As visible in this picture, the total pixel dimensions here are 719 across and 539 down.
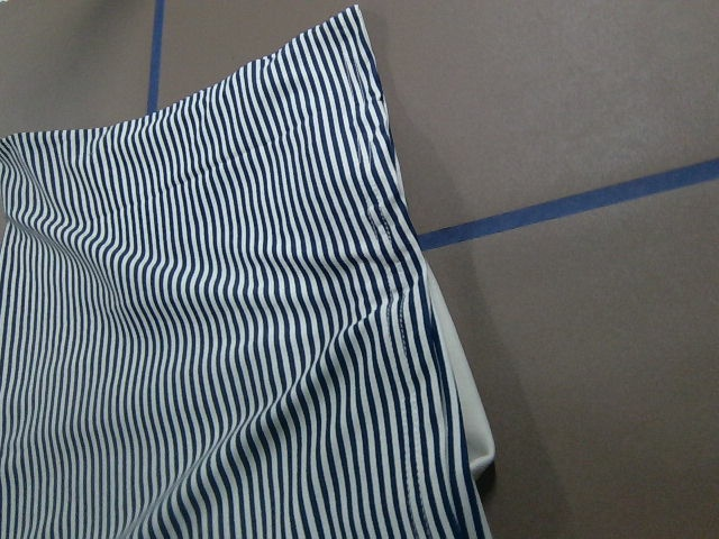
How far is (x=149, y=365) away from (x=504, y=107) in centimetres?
25.7

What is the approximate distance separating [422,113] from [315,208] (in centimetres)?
8.6

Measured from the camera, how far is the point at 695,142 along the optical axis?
0.801ft

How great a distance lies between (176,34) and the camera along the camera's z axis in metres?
0.425

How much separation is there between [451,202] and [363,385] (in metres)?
0.108

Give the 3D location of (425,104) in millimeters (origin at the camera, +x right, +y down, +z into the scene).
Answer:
(38, -97, 310)

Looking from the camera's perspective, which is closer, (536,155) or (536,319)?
(536,319)

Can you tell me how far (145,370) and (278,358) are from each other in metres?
0.094

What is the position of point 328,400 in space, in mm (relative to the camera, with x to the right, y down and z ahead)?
(-16, 67, 262)

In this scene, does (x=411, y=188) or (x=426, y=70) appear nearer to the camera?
(x=411, y=188)

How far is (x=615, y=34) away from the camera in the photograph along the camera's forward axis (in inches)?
10.98

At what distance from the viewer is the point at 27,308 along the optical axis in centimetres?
37.8

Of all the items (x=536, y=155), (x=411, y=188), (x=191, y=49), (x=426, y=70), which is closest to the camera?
(x=536, y=155)

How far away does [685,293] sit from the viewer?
0.736ft

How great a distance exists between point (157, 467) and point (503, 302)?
0.686 ft

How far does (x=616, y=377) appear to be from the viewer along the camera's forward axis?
8.82 inches

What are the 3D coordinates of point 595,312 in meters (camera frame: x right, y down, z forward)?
(0.107, 0.020, 0.236)

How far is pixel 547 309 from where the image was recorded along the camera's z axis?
0.244 metres

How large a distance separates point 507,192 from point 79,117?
0.366 m

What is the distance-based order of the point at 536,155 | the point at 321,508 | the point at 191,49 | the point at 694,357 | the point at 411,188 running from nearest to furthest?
the point at 694,357, the point at 321,508, the point at 536,155, the point at 411,188, the point at 191,49

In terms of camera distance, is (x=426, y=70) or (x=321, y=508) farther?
(x=426, y=70)

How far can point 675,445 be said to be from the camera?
208 millimetres

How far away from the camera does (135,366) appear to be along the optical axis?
320 millimetres
